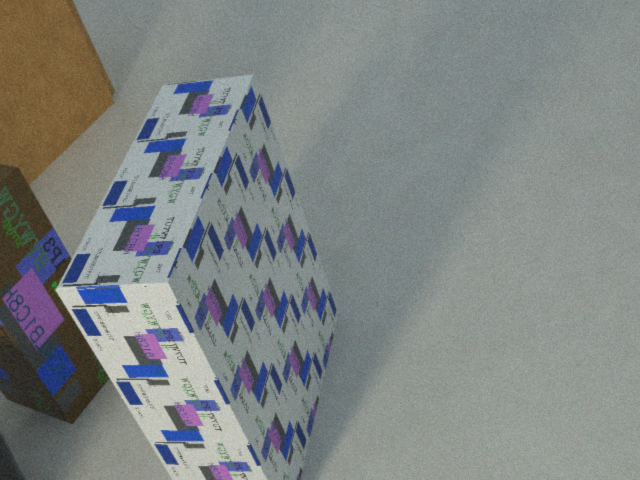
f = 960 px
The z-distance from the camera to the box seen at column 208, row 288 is 493 millimeters.
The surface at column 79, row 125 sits 992 millimeters from the camera.
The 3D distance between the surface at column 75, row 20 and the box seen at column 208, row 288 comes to 563 millimeters.
